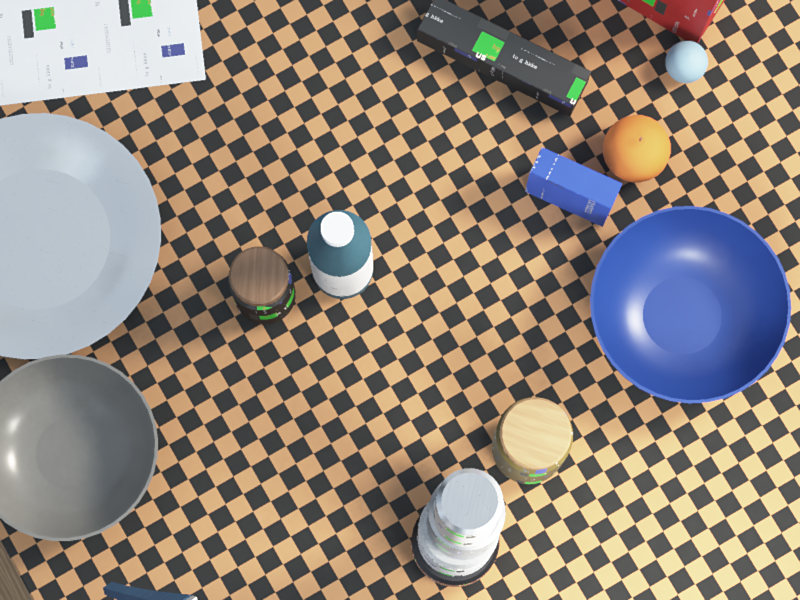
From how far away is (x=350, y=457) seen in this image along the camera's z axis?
6.694 ft

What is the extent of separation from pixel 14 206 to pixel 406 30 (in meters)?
0.437

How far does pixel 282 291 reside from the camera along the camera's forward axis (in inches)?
77.50

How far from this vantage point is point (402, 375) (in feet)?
6.745

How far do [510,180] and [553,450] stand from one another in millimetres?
314

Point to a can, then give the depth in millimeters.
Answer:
(467, 507), 1630 millimeters

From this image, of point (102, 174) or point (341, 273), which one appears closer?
point (341, 273)

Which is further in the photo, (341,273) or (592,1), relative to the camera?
(592,1)

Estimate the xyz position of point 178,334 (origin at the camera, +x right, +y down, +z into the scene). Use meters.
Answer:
(-0.221, 0.034, 2.064)

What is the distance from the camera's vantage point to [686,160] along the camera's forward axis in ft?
6.883

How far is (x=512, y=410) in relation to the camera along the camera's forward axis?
75.92 inches

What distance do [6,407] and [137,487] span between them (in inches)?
5.99

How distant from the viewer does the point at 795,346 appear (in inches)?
81.15

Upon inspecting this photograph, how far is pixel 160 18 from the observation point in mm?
2127

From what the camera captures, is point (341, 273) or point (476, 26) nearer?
point (341, 273)

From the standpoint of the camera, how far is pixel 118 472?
2.032 m

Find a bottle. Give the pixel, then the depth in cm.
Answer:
[340,254], 192.1 cm

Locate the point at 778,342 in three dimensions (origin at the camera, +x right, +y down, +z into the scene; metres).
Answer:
(0.367, 0.041, 2.005)

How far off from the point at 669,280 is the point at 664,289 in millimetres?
11
